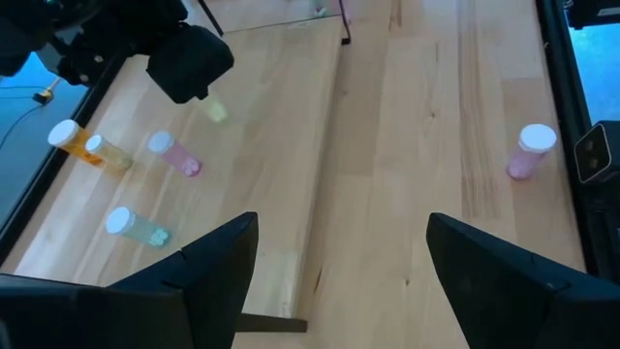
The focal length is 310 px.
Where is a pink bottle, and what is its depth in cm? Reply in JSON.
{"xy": [165, 145], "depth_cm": 32.8}
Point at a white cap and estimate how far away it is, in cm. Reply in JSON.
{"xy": [537, 137], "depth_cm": 26.9}
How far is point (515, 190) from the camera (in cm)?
31.3
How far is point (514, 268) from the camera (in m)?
0.07
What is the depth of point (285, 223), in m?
0.32
